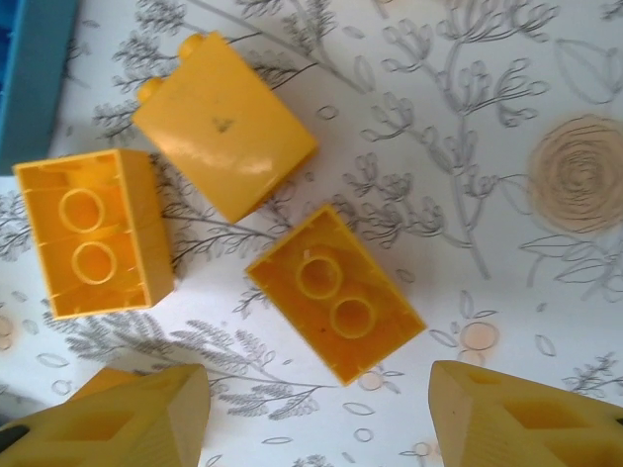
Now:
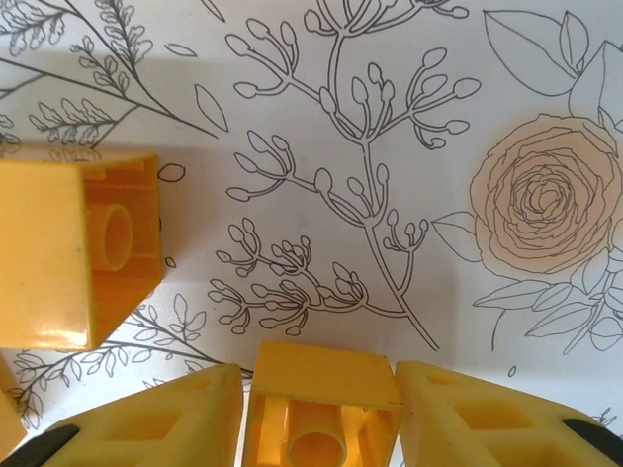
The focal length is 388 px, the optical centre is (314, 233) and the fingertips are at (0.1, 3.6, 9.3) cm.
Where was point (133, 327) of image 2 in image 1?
[269, 223]
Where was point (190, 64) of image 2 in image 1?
[357, 42]
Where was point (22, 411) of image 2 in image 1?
[170, 274]
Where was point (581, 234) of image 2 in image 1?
[605, 207]
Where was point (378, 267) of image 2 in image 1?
[455, 206]
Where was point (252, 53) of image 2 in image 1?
[400, 42]
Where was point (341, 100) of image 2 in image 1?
[453, 82]
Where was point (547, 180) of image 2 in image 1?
[585, 162]
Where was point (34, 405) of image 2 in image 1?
[179, 271]
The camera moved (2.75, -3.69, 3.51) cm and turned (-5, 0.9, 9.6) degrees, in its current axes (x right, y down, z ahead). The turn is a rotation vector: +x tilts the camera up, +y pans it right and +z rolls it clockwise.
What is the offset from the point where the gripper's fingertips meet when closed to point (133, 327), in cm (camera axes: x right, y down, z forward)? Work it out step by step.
Same point in image 1: (269, 223)
Lens distortion: small
Corrected for the turn = (269, 223) rotated by (5, -0.9, -9.6) degrees = (259, 197)
Disparity in y = 197 - 327 = -130 px
Pixels from centre = 197 - 233 = -36 px
Depth = (focal length · move down - pixels from centre · move ahead) / disparity = (388 · (-3.69) - (-36) · 3.51) / (-130) = (-1431.72 - (-126.36)) / (-130) = -1305.36 / (-130) = 10.0 cm
Right of the camera = (x - centre x) · depth / focal length = (133 - 314) · 10.0 / 388 = -4.7 cm
Down from the camera = (y - centre y) · depth / focal length = (327 - 233) · 10.0 / 388 = 2.4 cm
Offset = (right, down, depth) - fingertips = (-4.7, 2.4, 10.0) - (0.1, 3.6, 9.3) = (-4.8, -1.2, 0.7) cm
If I closed now, would that point be between the fingertips? maybe
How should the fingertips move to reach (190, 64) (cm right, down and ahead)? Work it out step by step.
Same point in image 1: (357, 42)
Lens distortion: small
Corrected for the turn = (357, 42) rotated by (5, -0.9, -9.6) degrees = (316, -6)
Disparity in x = 316 - 190 = 126 px
Pixels from centre = 316 - 314 = 2 px
Depth = (focal length · move right - pixels from centre · move ahead) / disparity = (388 · 2.75 - 2 · 3.51) / 126 = (1067 - 7.02) / 126 = 1059.98 / 126 = 8.4 cm
Right of the camera = (x - centre x) · depth / focal length = (190 - 314) · 8.4 / 388 = -2.7 cm
Down from the camera = (y - centre y) · depth / focal length = (64 - 233) · 8.4 / 388 = -3.7 cm
Offset = (right, down, depth) - fingertips = (-2.7, -3.7, 8.4) - (0.1, 3.6, 9.3) = (-2.8, -7.3, -0.9) cm
If I closed now, would that point be between the fingertips? no
